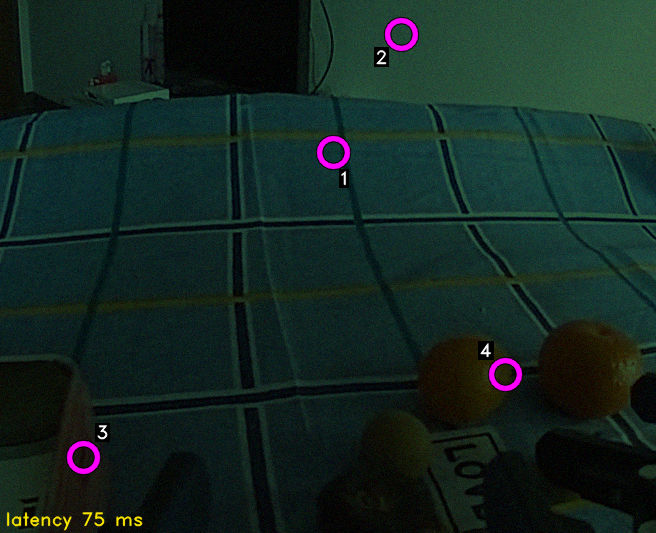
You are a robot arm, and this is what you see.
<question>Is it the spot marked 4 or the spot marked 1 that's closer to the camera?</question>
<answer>spot marked 4</answer>
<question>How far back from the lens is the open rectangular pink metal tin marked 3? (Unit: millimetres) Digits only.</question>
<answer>165</answer>
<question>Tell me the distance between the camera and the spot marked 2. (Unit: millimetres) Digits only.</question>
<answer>1536</answer>
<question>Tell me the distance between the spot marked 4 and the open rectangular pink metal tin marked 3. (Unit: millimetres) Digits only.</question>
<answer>161</answer>
